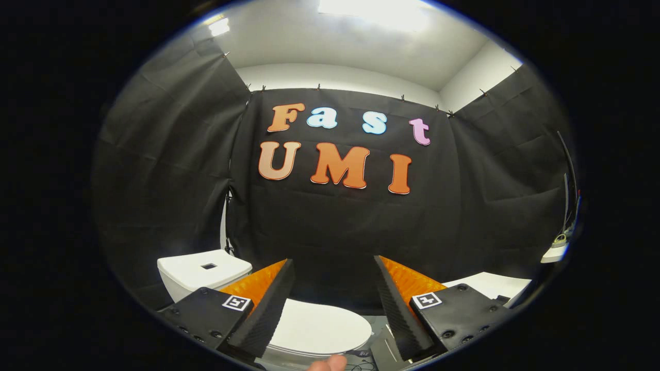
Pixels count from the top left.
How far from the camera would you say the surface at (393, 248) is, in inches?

Somewhere near 45.3 inches.

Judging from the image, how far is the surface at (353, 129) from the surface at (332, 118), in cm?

It's about 21.0 centimetres.

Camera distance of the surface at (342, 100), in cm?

130.6 centimetres, roughly.

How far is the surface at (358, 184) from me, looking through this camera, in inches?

It's 47.2 inches away.

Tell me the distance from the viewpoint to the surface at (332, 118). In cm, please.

The camera is 127.7 centimetres from the surface at (332, 118).

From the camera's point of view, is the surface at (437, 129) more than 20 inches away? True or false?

True.

